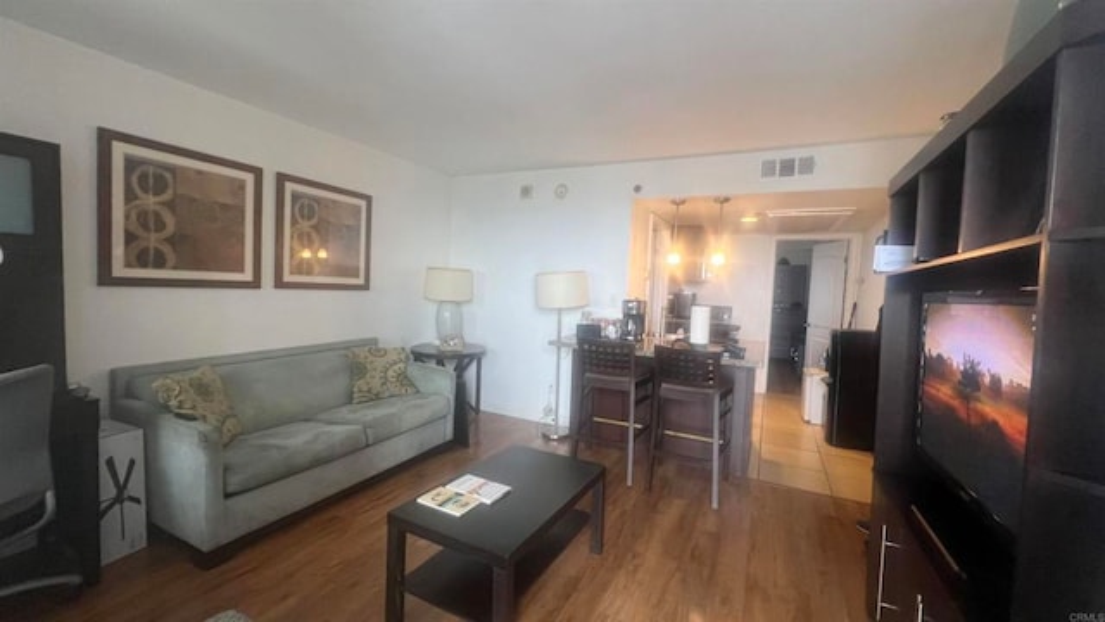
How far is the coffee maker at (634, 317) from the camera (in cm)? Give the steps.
Edges: (634, 298), (632, 340)
Real size ≈ 36.7 cm
Size in pixels = √((634 − 632)² + (340 − 298)²) = 42 px
Focal length ≈ 450 px
Depth = focal length × real size ÷ size in pixels = 450 × 36.7 ÷ 42 = 393.2 cm
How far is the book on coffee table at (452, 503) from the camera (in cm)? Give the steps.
Edges: (415, 499), (480, 501)
Real size ≈ 27.3 cm
Size in pixels = √((480 − 415)² + (501 − 499)²) = 65 px
Depth = focal length × real size ÷ size in pixels = 450 × 27.3 ÷ 65 = 189.0 cm
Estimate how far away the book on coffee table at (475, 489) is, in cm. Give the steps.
Edges: (451, 481), (503, 496)
Real size ≈ 24.2 cm
Size in pixels = √((503 − 451)² + (496 − 481)²) = 54 px
Depth = focal length × real size ÷ size in pixels = 450 × 24.2 ÷ 54 = 201.7 cm
